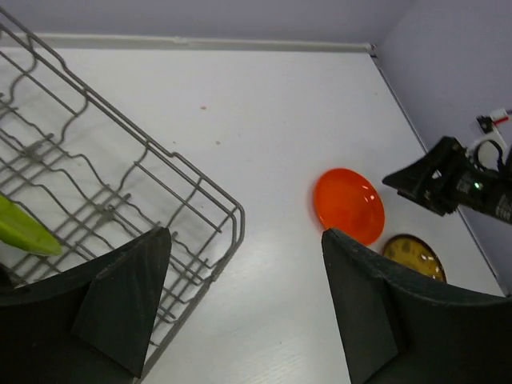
Input: The dish rack at (x=88, y=174) is fixed in place. Closer to the camera or farther from it: which way does the lime green plate at (x=22, y=232) have to go to reach it? Return JSON.
Output: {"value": "farther"}
Input: Is the dish rack at (x=88, y=174) right of the claw? Return JSON.
Output: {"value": false}
Input: Holding the camera still, in which sideways direction must the lime green plate at (x=22, y=232) be moved to be centred in the image? Return JSON.
Output: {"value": "right"}
Input: To bring the lime green plate at (x=22, y=232) over to the dish rack at (x=88, y=174), does the robot need to move it down or up in the image? Return JSON.
Output: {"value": "up"}
